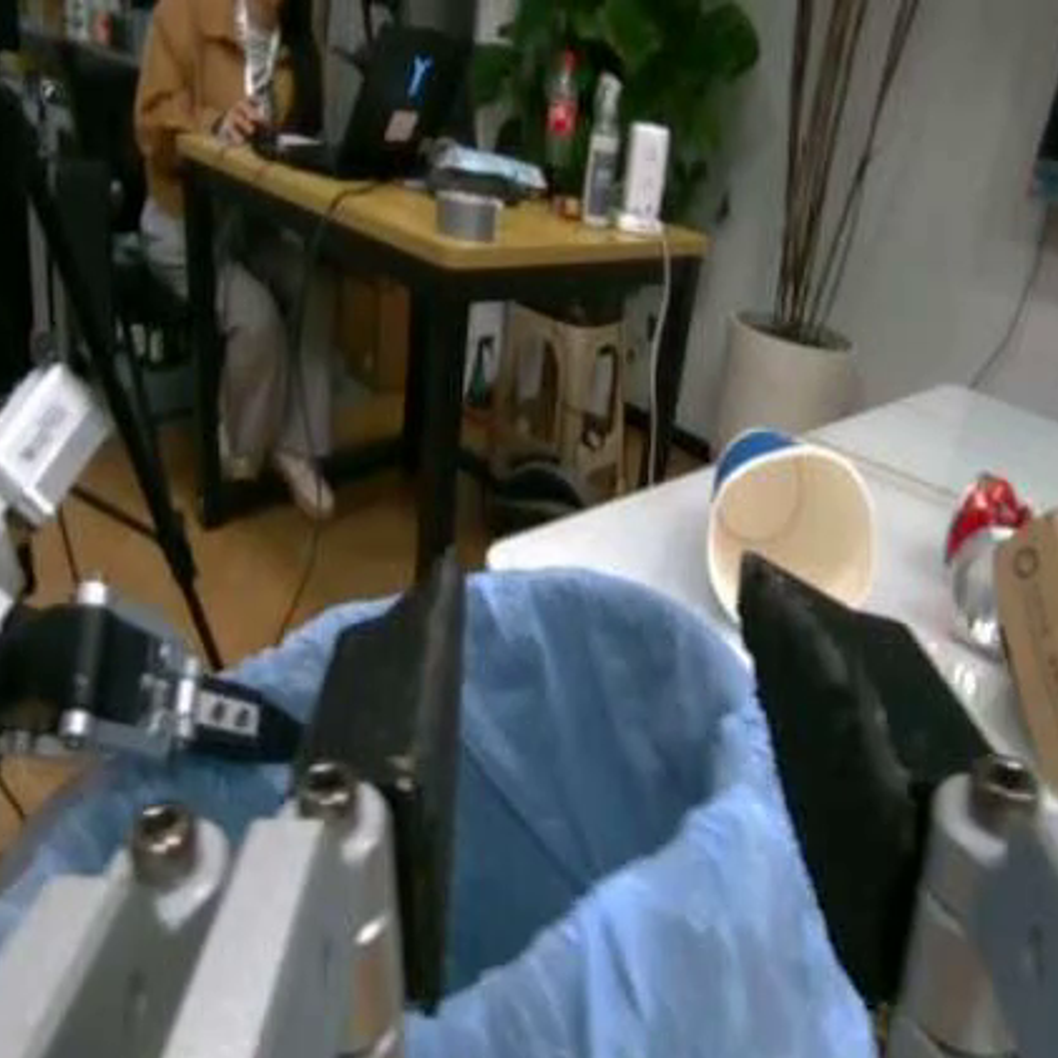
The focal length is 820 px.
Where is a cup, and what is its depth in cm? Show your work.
Position in the image: (790, 503)
Opposite edges: (709, 522), (873, 522)
Span in pixels = 873 - 709 = 164 px
Actual span ≈ 8.7 cm
Depth = focal length * actual span / span in pixels = 820 * 8.7 / 164 = 43.5 cm
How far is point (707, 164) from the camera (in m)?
2.94
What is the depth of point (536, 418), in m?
2.65
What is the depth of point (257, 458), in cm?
221.5
